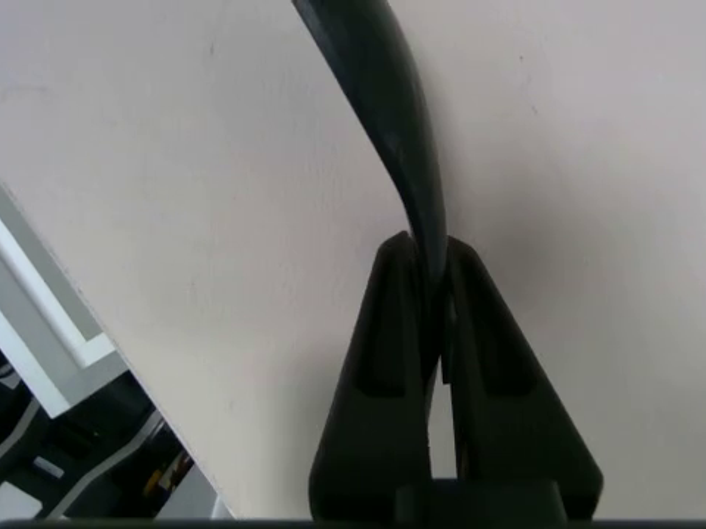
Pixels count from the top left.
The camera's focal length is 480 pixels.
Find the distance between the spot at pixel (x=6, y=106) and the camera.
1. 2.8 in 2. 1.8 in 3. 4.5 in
3
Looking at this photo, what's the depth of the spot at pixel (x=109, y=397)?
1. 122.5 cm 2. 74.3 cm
2
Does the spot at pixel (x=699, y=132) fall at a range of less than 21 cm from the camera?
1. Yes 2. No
1
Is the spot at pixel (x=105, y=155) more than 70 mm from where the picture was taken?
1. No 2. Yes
2
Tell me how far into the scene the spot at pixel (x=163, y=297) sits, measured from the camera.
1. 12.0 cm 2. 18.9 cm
1
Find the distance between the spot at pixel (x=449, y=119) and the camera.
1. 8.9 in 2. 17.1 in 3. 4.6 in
3
